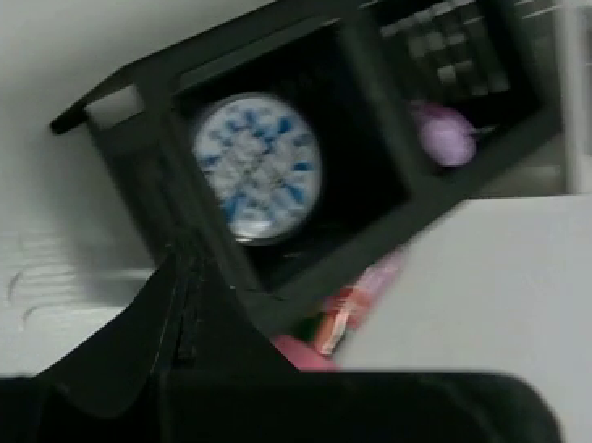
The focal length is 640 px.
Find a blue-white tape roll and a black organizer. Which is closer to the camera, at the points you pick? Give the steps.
Blue-white tape roll: pixel (259, 152), depth ≈ 26.0 cm
Black organizer: pixel (416, 26), depth ≈ 31.8 cm
Depths: 26.0 < 31.8
Closer to the camera: blue-white tape roll
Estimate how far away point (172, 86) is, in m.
0.210
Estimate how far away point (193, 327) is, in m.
0.098
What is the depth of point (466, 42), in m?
0.306
